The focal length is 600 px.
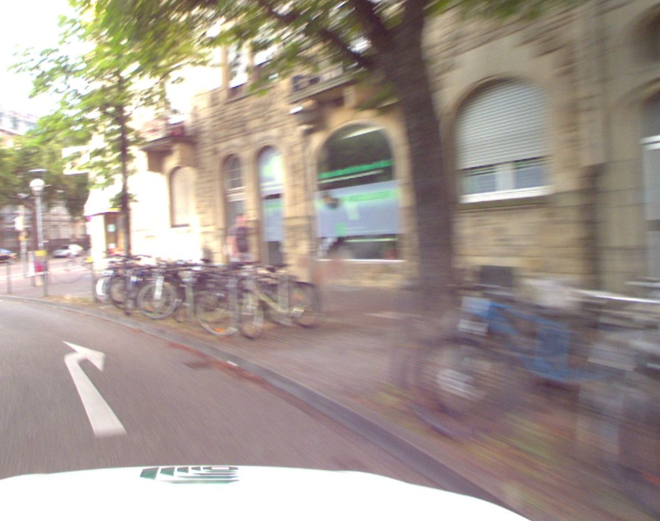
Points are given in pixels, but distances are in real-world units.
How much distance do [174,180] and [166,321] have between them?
10.6 m

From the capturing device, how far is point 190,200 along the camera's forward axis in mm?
19024

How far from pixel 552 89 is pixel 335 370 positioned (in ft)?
20.1

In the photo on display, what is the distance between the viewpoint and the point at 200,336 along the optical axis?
8630 millimetres

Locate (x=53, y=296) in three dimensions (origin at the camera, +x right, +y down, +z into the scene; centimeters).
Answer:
(-750, 100, 1507)

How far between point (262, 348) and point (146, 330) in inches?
130

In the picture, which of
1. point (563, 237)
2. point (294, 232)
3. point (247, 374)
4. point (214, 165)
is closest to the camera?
point (247, 374)

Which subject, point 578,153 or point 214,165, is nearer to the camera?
point 578,153

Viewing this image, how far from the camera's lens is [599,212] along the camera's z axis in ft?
31.6

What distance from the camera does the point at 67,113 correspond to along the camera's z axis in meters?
14.3

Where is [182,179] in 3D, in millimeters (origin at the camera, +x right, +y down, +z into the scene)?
(-5021, -2662, 19484)

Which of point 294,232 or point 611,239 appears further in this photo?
point 294,232

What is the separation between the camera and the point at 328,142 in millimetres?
15345

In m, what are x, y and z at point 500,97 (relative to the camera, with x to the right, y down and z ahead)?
(2.71, -2.77, 11.23)

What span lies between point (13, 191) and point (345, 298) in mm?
52425

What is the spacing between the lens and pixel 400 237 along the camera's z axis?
1317 centimetres

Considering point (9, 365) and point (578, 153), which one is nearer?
point (9, 365)

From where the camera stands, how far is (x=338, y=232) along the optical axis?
48.3 feet

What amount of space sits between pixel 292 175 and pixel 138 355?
8.80 m

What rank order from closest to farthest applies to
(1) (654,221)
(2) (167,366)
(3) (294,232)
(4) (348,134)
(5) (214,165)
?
(2) (167,366), (1) (654,221), (4) (348,134), (3) (294,232), (5) (214,165)

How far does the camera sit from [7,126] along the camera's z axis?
64.6 meters

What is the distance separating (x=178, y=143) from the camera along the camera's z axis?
59.7ft

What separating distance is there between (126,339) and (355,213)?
262 inches
